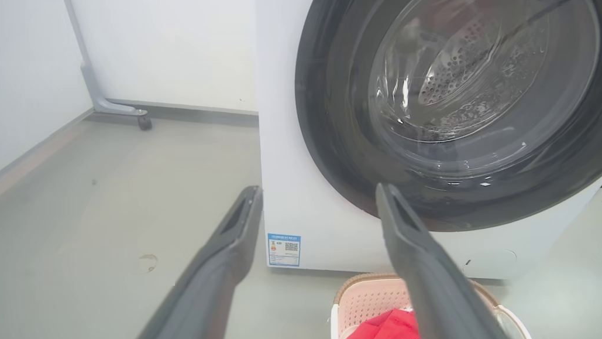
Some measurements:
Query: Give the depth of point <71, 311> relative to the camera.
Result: 59.1 cm
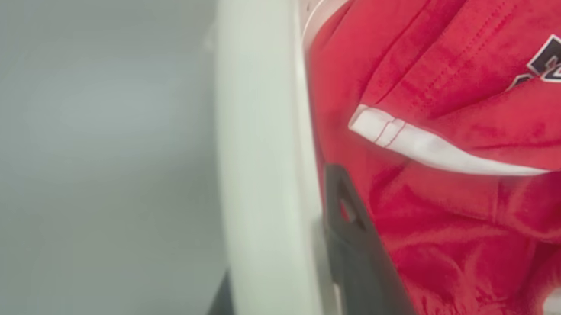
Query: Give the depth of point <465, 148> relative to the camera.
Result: 14.9 cm
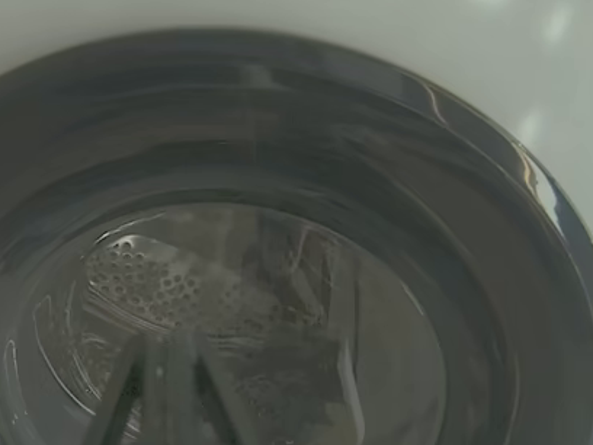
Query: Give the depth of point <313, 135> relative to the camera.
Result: 36.7 cm
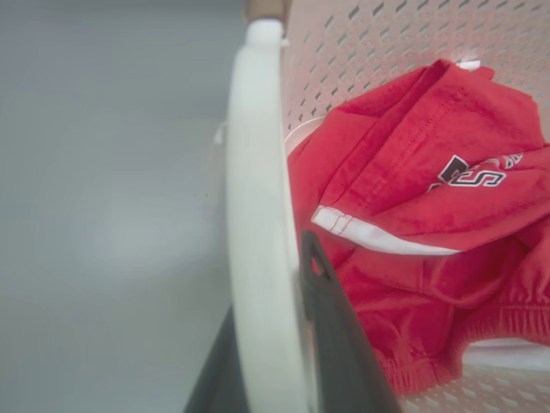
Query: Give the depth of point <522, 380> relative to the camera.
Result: 14.5 cm
